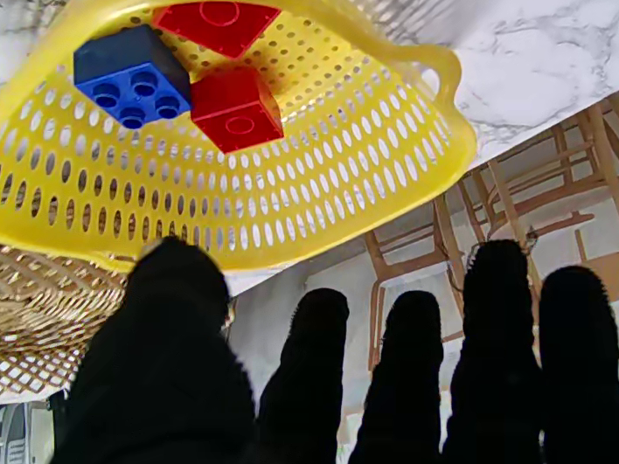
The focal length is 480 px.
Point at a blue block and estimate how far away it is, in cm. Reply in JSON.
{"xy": [130, 74], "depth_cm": 17.7}
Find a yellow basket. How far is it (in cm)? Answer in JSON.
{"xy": [75, 186], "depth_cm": 20.4}
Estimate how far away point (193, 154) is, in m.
0.249
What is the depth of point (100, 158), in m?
0.212
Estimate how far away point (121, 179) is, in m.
0.221
